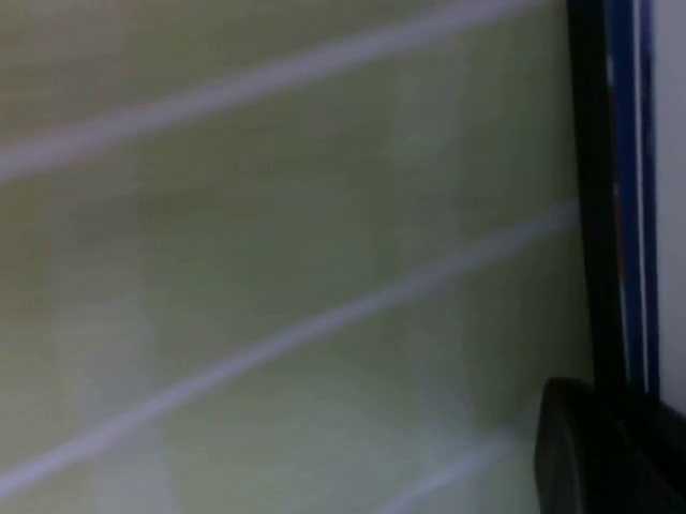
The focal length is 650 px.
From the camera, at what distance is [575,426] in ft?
0.309

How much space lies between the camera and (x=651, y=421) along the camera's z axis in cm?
9.4

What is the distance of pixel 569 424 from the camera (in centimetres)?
9.6

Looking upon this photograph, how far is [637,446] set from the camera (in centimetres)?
8.7
